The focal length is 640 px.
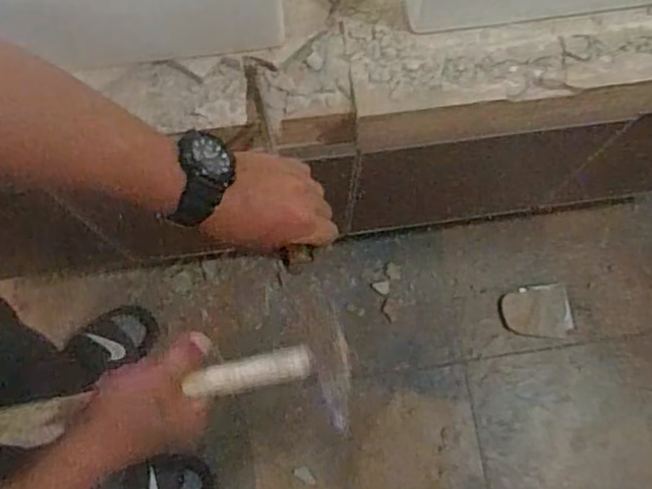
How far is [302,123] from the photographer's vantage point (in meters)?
0.634

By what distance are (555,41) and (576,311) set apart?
0.835 m

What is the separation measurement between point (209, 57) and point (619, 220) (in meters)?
1.101

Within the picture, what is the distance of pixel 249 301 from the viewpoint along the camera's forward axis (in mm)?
1334

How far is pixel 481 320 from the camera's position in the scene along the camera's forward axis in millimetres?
1331

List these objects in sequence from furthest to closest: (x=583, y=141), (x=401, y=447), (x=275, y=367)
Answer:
1. (x=401, y=447)
2. (x=583, y=141)
3. (x=275, y=367)

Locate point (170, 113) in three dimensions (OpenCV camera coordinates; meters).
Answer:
(-0.152, -0.128, 0.626)

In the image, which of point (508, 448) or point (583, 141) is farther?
point (508, 448)

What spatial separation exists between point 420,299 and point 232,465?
0.501m

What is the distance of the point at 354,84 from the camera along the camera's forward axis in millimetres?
627

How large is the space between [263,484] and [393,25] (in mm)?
916

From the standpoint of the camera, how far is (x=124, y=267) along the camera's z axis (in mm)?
1361

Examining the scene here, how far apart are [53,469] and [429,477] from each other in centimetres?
94.9

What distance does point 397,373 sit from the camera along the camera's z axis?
4.276ft

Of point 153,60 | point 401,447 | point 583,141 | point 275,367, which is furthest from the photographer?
point 401,447

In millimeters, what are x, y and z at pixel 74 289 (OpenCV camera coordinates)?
(-526, 94, 1345)

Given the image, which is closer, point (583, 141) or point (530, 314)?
point (583, 141)

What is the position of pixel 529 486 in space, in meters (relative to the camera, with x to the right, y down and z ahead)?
(0.399, 0.474, 1.243)

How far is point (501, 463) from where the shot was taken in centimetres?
126.2

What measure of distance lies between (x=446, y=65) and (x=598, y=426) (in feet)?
3.155

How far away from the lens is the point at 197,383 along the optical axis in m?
0.491

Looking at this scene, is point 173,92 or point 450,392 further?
point 450,392

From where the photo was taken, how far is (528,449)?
126.3 cm
